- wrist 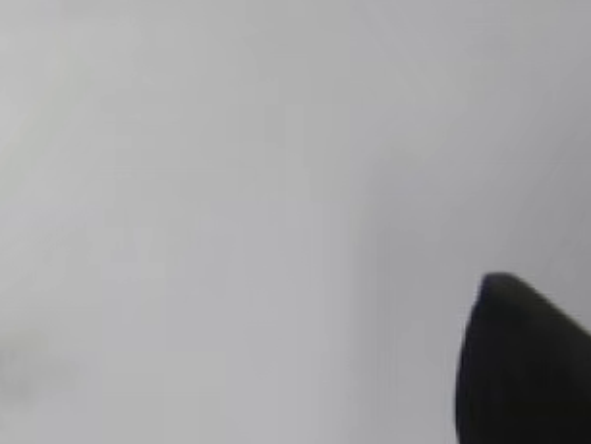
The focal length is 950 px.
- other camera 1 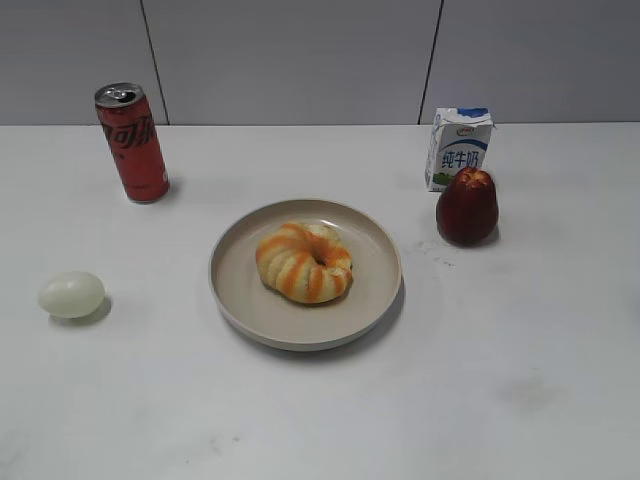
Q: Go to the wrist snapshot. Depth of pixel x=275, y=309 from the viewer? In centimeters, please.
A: Its depth is about 37.3 centimetres.
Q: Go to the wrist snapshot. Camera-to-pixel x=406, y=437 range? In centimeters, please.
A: Roughly 37.8 centimetres.
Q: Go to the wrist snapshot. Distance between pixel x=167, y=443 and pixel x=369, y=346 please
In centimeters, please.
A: It's about 8.8 centimetres.
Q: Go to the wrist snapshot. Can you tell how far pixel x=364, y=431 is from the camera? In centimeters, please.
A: Depth: 37.8 centimetres.
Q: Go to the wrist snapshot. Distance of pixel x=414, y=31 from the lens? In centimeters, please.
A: Roughly 36.7 centimetres from the viewpoint.
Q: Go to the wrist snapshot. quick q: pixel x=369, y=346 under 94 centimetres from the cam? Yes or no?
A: yes
